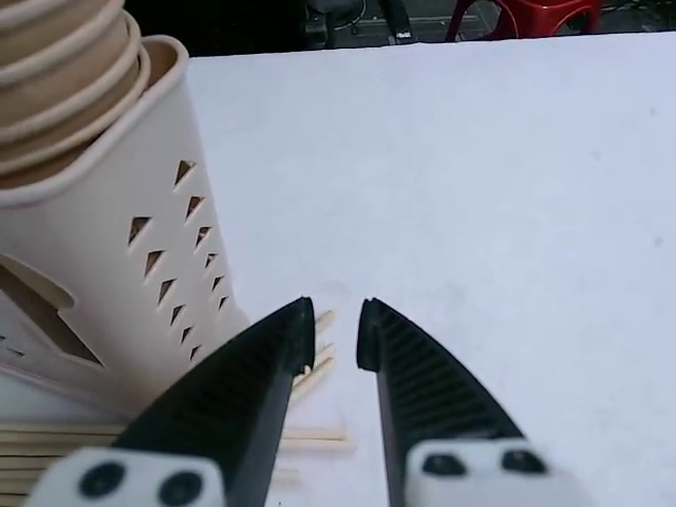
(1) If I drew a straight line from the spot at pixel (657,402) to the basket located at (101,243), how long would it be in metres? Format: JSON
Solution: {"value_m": 0.261}
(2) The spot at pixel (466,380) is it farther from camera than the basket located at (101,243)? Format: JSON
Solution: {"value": false}
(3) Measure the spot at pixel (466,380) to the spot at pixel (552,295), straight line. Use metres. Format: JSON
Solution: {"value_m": 0.196}
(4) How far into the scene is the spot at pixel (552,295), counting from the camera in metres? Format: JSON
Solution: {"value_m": 0.273}
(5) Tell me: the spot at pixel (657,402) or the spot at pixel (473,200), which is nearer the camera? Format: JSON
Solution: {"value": "spot at pixel (657,402)"}
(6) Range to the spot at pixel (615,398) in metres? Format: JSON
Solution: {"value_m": 0.240}
